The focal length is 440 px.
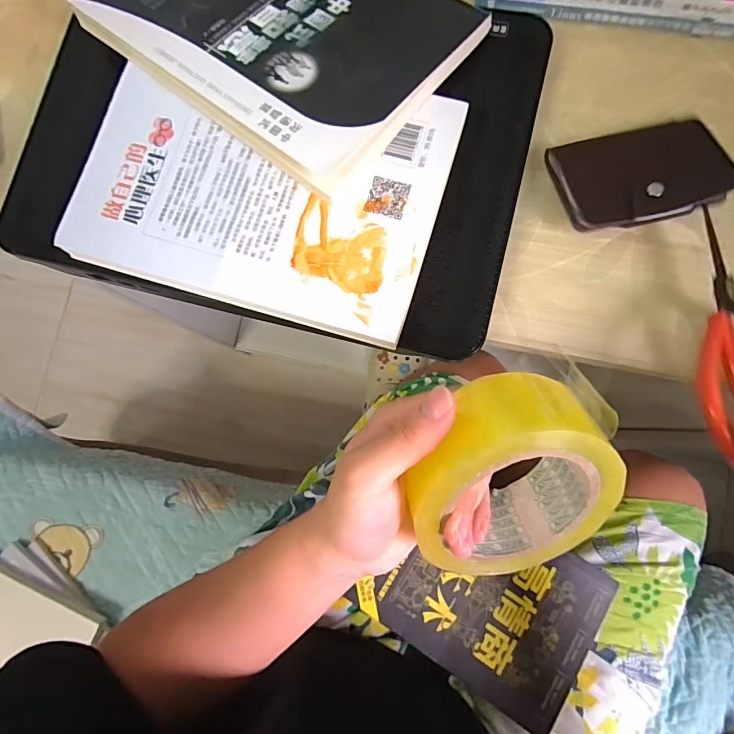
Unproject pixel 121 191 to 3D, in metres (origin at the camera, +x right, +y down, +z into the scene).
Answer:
(-0.166, -0.118, 0.297)

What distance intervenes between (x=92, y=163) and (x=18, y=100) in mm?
161

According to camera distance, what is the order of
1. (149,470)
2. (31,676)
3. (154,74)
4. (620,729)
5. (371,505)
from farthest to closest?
(149,470) → (620,729) → (154,74) → (31,676) → (371,505)

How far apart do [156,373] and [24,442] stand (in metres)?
0.509

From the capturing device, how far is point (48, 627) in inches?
20.96

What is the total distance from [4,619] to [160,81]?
618 mm

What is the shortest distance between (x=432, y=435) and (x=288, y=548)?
0.391 feet

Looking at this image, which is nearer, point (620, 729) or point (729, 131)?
point (729, 131)

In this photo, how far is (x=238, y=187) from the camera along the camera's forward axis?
0.292 metres

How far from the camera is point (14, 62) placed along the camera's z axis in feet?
1.250

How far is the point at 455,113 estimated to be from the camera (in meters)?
0.289

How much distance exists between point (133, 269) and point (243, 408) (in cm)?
106.8

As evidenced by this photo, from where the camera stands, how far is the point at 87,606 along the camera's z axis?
1.769 ft

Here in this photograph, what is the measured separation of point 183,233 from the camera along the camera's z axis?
28.8cm

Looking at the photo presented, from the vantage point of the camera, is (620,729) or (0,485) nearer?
(620,729)

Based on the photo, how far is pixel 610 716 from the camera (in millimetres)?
380

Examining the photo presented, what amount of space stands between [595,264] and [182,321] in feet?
2.573

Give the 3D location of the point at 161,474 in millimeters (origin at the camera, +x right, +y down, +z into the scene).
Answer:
(-276, 145, 589)

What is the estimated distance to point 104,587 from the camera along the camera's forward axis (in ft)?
1.782

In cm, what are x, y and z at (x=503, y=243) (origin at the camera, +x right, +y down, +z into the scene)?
(9.1, -8.2, 29.1)

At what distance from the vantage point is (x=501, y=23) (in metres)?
0.315

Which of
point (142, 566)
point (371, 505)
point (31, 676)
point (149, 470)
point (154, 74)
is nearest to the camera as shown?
point (371, 505)

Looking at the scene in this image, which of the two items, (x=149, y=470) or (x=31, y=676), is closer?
(x=31, y=676)
